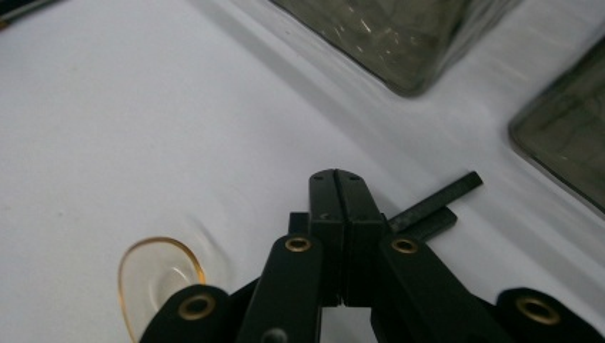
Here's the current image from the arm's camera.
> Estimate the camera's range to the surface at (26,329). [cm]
10.5 cm.
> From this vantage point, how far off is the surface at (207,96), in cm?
13.7 cm.
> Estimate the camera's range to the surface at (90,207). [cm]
12.0 cm.
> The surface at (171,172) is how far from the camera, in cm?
12.4 cm.
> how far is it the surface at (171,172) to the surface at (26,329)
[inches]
2.8 in.
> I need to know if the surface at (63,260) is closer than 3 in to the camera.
No.
